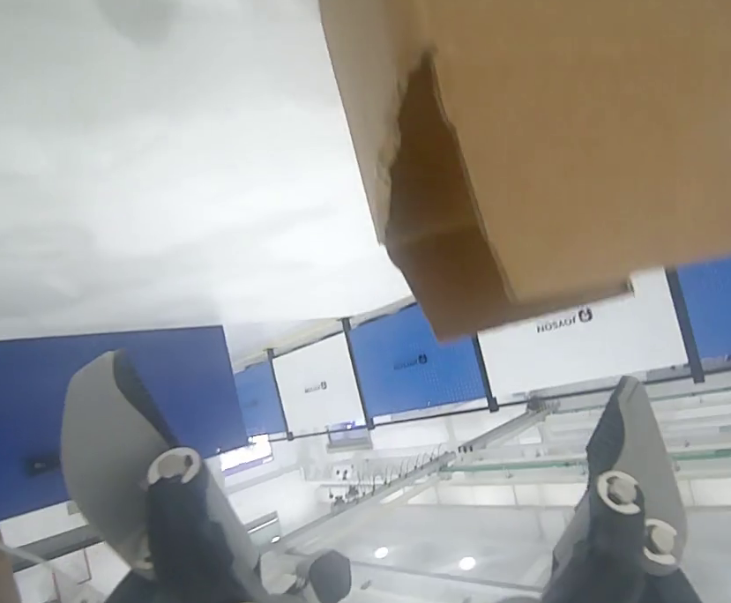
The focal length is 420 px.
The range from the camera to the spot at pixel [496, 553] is 5.48 m.
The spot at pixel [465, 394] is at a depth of 3.47 m.
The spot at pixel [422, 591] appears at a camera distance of 5.30 m.
